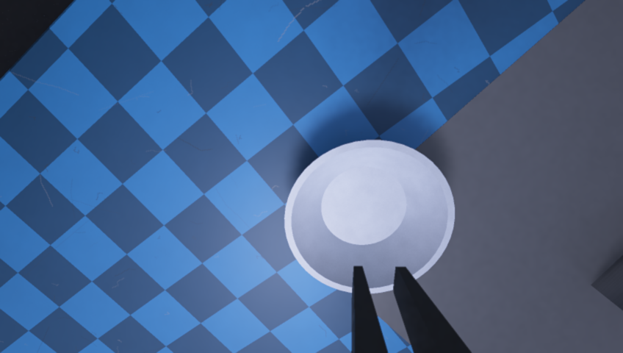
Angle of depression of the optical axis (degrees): 71
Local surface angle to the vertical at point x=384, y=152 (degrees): 36
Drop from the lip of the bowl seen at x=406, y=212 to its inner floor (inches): 1.0
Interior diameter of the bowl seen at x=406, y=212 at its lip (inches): 4.0
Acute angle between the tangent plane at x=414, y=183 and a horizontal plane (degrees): 51
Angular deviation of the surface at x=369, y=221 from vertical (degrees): 90
